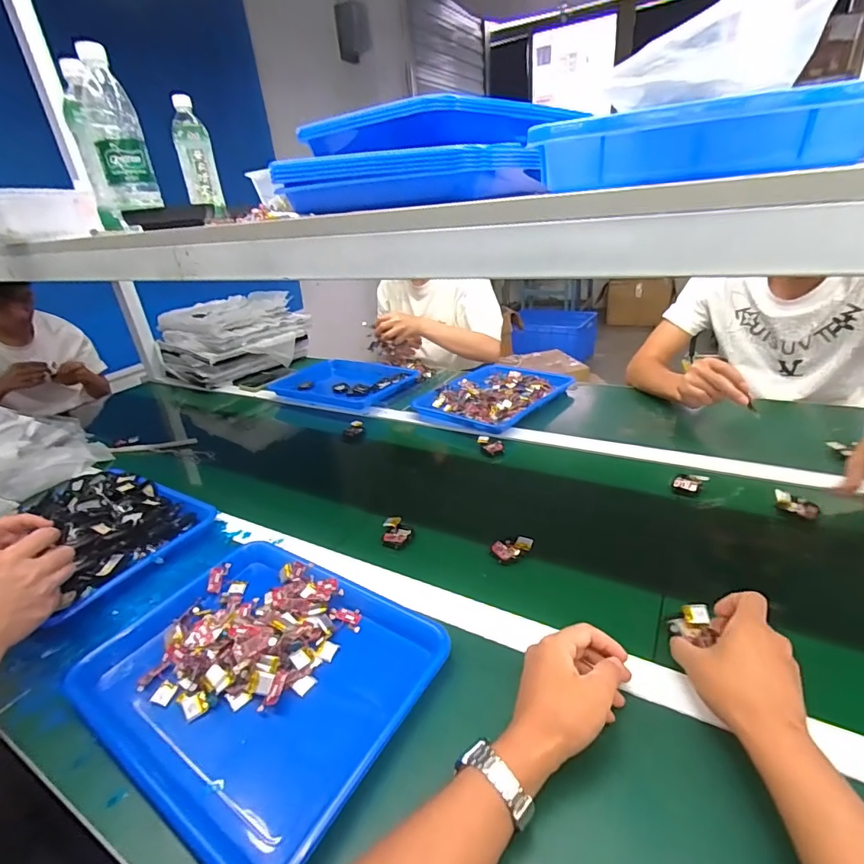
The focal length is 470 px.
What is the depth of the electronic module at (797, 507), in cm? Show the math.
Edges: (774, 497), (819, 514)
Physical span ~ 6.5 cm
Span in pixels = sqrt((819 - 774)**2 + (514 - 497)**2) = 48 px
Distance from the camera = focal length * physical span / span in pixels = 470 * 6.5 / 48 = 63.6 cm
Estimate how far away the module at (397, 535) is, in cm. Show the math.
Edges: (397, 516), (397, 549)
Physical span ~ 4.7 cm
Span in pixels = 549 - 516 = 33 px
Distance from the camera = focal length * physical span / span in pixels = 470 * 4.7 / 33 = 66.9 cm
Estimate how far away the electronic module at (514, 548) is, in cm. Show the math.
Edges: (489, 551), (534, 542)
Physical span ~ 5.9 cm
Span in pixels = sqrt((534 - 489)**2 + (551 - 542)**2) = 46 px
Distance from the camera = focal length * physical span / span in pixels = 470 * 5.9 / 46 = 60.3 cm
